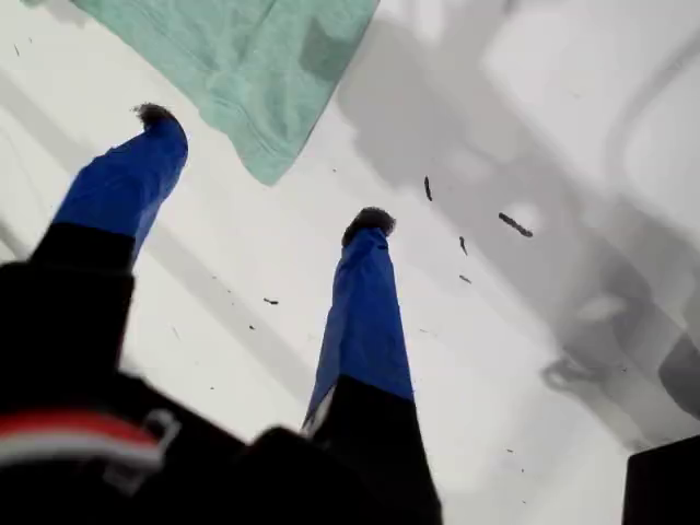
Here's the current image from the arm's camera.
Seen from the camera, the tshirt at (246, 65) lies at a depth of 0.229 m.
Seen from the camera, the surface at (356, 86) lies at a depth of 0.212 m.
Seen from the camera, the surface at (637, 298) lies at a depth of 0.200 m.
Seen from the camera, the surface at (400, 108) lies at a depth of 0.208 m.
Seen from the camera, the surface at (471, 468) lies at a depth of 0.282 m.
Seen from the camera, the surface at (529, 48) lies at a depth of 0.178 m.
